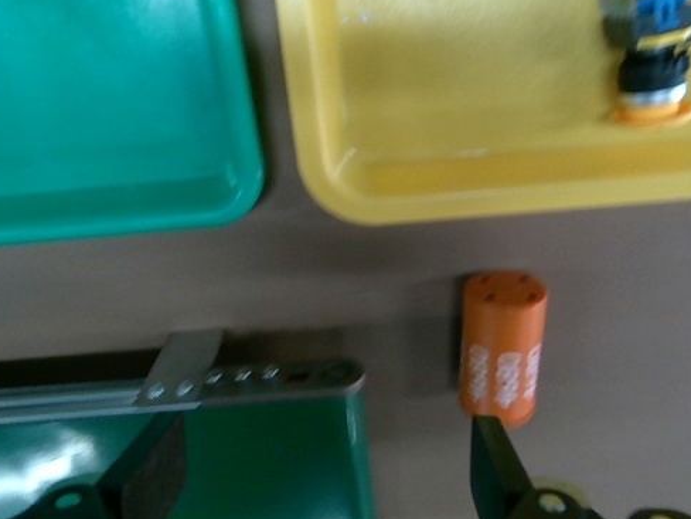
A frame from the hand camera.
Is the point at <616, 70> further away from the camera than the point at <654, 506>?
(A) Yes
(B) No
B
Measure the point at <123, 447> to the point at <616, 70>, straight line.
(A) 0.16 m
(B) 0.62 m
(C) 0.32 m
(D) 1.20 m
C
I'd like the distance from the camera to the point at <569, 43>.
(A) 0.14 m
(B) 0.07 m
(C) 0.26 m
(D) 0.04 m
C
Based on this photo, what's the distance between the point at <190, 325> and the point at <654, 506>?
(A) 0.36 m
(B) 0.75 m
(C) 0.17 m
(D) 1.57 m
A
